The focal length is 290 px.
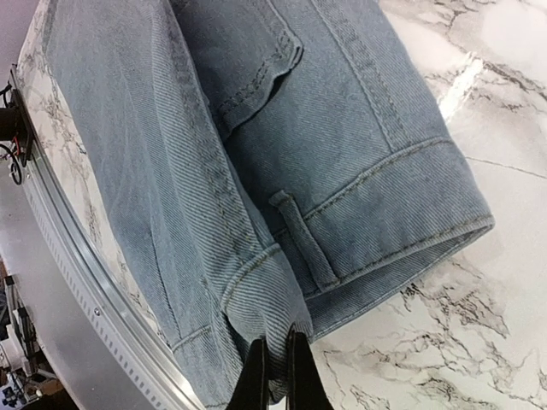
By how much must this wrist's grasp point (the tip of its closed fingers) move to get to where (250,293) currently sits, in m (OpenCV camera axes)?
(-0.006, -0.022, 0.001)

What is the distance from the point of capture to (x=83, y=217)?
0.29 m

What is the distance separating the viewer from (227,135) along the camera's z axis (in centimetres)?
17.1

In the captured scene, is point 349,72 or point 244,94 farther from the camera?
point 244,94

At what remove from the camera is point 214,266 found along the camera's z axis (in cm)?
10.0

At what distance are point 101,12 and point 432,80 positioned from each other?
0.28 metres

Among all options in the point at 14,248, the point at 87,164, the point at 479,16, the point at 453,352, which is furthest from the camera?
the point at 14,248

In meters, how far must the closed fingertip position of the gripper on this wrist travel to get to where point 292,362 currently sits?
0.02

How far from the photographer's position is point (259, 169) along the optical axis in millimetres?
162

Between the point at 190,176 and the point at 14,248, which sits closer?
the point at 190,176

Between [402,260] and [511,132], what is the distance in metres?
0.08

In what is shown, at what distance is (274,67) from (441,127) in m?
0.09

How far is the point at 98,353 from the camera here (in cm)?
32.9

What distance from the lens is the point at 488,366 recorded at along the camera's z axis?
11.7cm

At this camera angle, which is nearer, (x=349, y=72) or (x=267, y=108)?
(x=349, y=72)

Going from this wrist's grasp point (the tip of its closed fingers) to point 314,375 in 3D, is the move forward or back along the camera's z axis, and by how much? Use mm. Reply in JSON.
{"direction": "back", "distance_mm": 23}

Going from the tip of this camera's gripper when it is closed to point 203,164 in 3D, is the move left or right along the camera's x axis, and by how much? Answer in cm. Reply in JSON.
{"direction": "left", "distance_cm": 2.5}

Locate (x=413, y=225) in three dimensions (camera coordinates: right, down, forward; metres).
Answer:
(0.061, 0.009, 0.111)

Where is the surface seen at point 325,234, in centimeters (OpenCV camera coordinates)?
(2.9, 1.6, 14.4)

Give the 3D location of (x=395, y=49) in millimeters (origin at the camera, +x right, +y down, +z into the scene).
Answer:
(61, -72, 117)

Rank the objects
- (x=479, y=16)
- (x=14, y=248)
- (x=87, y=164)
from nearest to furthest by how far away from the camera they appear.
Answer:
1. (x=479, y=16)
2. (x=87, y=164)
3. (x=14, y=248)

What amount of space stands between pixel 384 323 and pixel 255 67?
6.34 inches

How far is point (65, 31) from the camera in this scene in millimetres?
270

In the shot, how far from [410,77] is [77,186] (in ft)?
1.09

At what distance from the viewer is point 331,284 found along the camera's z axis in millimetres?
145

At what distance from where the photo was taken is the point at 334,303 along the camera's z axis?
15.0 cm

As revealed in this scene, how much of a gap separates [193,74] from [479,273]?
0.553ft
